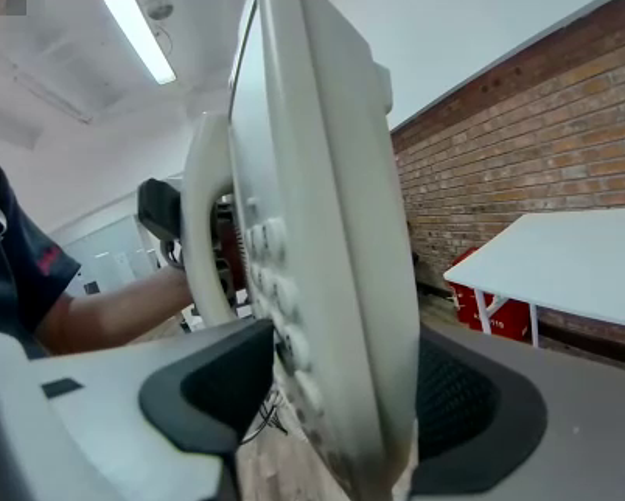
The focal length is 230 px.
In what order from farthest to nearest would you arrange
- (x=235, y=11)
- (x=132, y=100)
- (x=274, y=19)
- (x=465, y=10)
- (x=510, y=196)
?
(x=132, y=100) → (x=235, y=11) → (x=510, y=196) → (x=465, y=10) → (x=274, y=19)

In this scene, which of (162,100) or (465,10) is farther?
(162,100)

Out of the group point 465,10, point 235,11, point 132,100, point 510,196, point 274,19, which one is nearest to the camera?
point 274,19

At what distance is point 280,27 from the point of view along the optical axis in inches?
2.13

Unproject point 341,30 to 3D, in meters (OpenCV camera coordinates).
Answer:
(0.008, -0.077, 0.061)

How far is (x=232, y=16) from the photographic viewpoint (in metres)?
1.656

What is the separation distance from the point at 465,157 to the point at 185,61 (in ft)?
10.094

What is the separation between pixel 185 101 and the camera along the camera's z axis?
103.51 inches

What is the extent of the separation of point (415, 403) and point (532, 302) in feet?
2.035

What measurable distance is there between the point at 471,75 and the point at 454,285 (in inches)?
49.05

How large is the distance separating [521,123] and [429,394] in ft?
3.868

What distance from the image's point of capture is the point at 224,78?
8.561 ft

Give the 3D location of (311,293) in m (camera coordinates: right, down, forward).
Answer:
(0.000, 0.011, 0.063)

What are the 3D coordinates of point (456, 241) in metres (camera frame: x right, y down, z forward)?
(0.972, -0.034, 1.430)

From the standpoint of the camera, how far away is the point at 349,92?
64mm

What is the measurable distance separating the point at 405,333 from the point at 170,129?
3558 millimetres

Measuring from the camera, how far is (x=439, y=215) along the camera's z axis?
1.493m

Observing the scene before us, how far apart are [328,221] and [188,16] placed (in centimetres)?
286.9

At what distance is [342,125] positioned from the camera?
64 millimetres

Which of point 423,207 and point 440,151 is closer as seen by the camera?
point 440,151

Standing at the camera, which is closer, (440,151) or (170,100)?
(440,151)

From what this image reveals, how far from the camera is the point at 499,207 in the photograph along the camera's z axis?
38.76 inches

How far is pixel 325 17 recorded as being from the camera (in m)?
0.059
